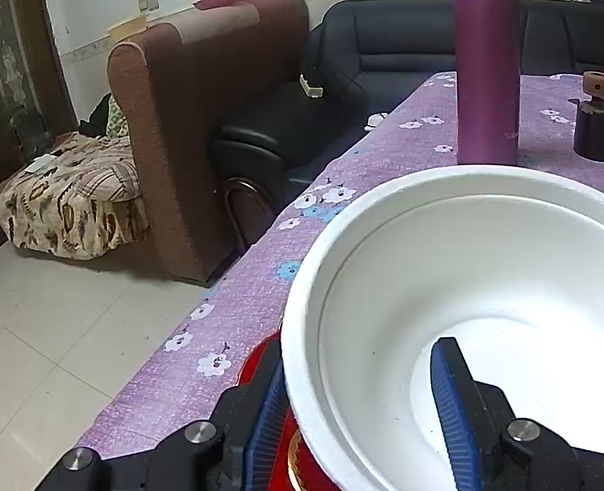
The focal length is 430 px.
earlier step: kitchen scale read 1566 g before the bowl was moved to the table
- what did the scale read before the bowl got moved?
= it read 1566 g.
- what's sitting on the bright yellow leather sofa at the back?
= the leather sofa at the back is actually black, not yellow.
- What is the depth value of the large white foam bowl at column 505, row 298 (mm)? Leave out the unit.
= 163
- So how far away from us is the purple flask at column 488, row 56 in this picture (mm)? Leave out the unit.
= 332
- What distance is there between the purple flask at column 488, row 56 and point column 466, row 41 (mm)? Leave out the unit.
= 24
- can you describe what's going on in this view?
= a gripper with two dark fingers is at a big white bowl on a table with a flowered cloth. a tall purple cylinder stands behind the bowl, and there's seating and a tiled floor in the background.
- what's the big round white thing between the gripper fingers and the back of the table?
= it's a bowl, and it looks empty.
